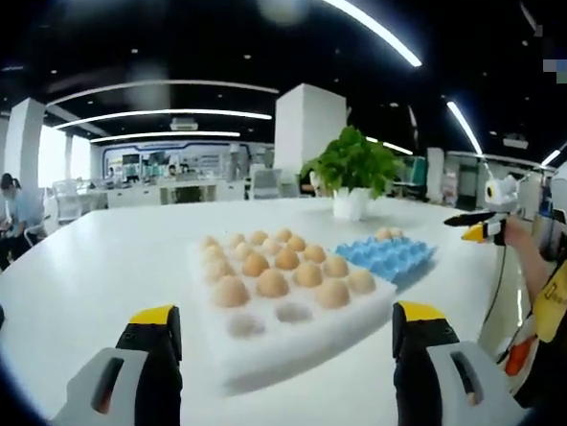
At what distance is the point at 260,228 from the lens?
0.613 m

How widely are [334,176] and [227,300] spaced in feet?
1.973

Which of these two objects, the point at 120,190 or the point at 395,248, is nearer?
the point at 395,248

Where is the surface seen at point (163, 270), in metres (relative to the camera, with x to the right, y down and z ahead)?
(-0.220, 0.105, 0.316)

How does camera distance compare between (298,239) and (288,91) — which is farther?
(288,91)

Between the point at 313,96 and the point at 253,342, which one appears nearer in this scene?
the point at 253,342

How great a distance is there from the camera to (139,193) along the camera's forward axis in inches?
84.01

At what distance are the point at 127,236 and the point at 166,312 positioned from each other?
0.528 m

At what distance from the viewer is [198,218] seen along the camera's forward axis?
0.709 m

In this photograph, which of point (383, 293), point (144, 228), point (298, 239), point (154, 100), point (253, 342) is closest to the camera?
point (253, 342)

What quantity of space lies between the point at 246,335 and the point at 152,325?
107 mm

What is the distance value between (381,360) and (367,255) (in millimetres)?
214

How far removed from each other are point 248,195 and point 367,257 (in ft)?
9.056

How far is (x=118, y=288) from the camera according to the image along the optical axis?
0.748 feet

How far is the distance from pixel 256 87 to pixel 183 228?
3890mm

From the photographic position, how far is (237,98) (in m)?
3.925

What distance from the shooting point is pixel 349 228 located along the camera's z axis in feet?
2.093

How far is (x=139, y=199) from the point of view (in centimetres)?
213.6

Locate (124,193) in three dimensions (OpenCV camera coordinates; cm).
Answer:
(-204.4, -25.0, 202.6)

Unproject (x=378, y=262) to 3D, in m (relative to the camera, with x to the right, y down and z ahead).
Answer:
(0.158, 0.082, 0.304)

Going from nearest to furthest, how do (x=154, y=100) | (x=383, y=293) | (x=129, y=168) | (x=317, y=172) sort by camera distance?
(x=383, y=293)
(x=317, y=172)
(x=154, y=100)
(x=129, y=168)

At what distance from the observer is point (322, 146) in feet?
11.346

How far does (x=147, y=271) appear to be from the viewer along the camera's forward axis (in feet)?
0.990
